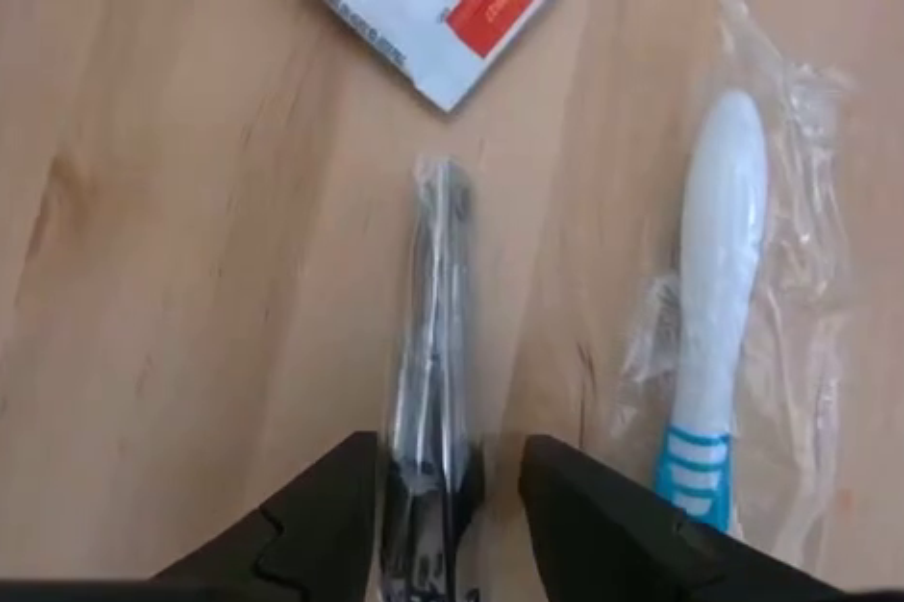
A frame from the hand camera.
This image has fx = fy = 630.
The left-right offset of the wrapped white-and-blue toothbrush @ (712, 327) with respect to the end effector is 4.3 cm right.
The fingertips would draw even with the wrapped white-and-blue toothbrush @ (712, 327) after a forward move of 0.7 cm.
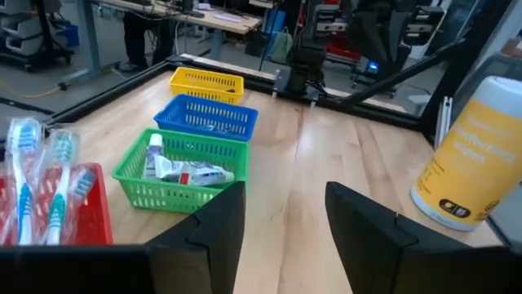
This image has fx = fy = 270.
The left-right offset of the round white lid @ (501, 93) with respect to the end effector is 28.6 cm right.
The fingertips would draw even with the round white lid @ (501, 93) after a forward move of 23.5 cm.
